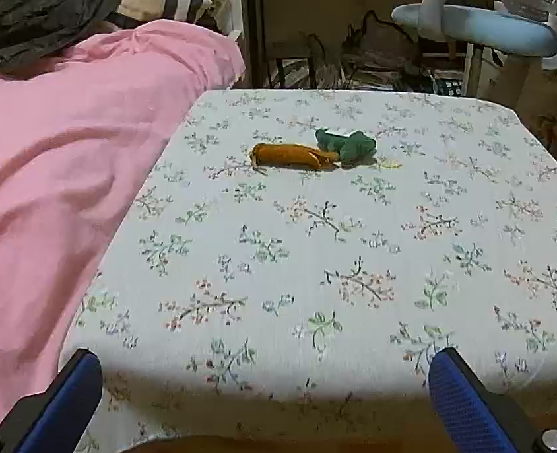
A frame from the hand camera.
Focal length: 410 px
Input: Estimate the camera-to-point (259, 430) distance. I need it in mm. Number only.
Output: 266
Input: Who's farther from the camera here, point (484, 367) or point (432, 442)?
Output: point (432, 442)
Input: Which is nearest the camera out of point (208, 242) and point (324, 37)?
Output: point (208, 242)
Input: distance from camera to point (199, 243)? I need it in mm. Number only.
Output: 333
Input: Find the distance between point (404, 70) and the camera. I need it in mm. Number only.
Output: 1638
